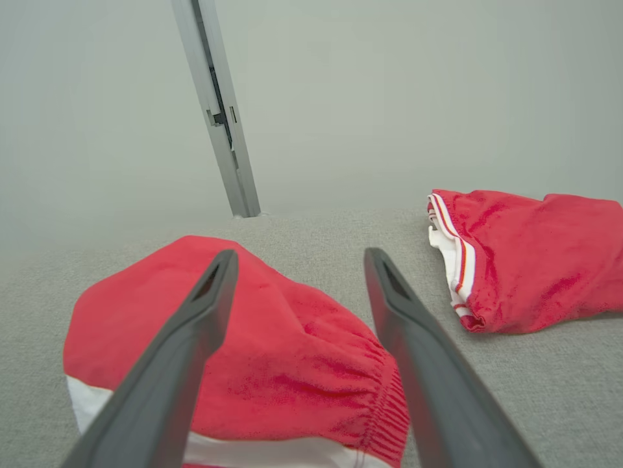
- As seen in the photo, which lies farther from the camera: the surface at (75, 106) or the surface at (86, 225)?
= surface at (86, 225)
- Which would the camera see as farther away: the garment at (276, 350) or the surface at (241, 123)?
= surface at (241, 123)
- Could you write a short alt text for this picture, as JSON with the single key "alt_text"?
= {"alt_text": "Two crumpled red and white pieces of fabric on a grey surface, seen between two dark gripper fingers"}
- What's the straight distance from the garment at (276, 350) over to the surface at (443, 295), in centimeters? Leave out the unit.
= 19.8
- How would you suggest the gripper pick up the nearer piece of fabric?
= Pinch a raised fold gently, then lift slowly.
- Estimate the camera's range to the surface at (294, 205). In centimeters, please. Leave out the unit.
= 80.5
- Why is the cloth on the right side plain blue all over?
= It isn't blue; it's red with white trim.
